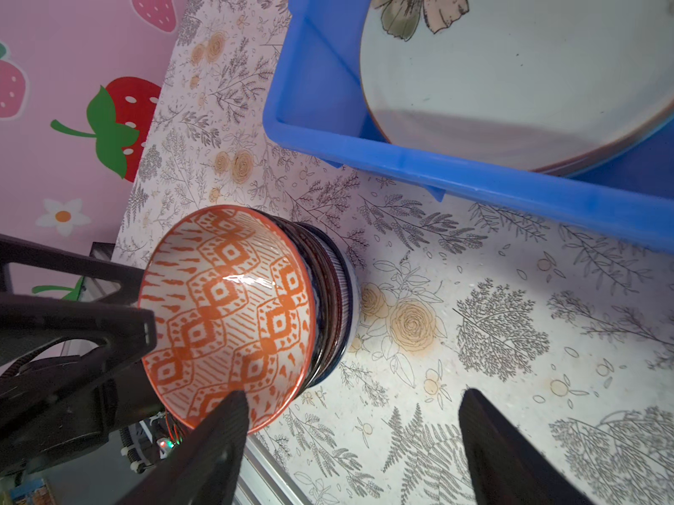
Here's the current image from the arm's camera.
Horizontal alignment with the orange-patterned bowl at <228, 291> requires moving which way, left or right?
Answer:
Left.
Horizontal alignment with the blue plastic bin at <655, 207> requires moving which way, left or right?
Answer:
Right.
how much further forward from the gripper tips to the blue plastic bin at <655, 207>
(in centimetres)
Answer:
2.5 centimetres.
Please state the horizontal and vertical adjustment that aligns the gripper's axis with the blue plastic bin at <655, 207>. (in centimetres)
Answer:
9.9 centimetres right; 5.6 centimetres up.
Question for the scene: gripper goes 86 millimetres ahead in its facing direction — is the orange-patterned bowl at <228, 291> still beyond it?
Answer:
Yep.
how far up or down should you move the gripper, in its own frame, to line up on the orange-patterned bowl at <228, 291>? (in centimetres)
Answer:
3.5 centimetres down.
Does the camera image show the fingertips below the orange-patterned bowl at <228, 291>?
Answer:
Yep.
